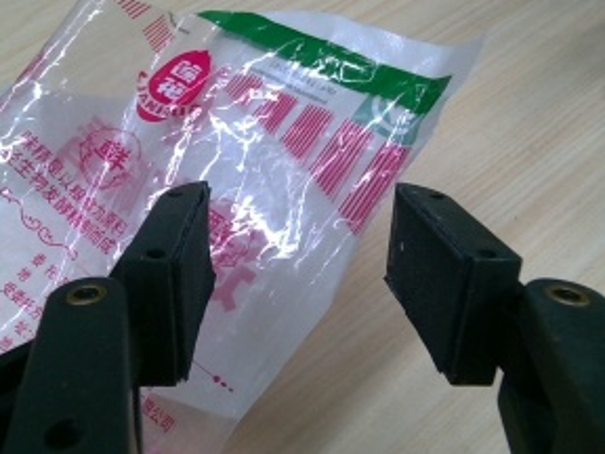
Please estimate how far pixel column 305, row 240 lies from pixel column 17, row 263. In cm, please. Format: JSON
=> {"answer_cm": 7.6}
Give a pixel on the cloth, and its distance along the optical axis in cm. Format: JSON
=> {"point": null, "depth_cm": null}
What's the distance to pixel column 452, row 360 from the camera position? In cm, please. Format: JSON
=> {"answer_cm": 8.4}
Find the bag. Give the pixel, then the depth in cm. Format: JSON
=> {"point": [127, 150], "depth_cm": 13.2}
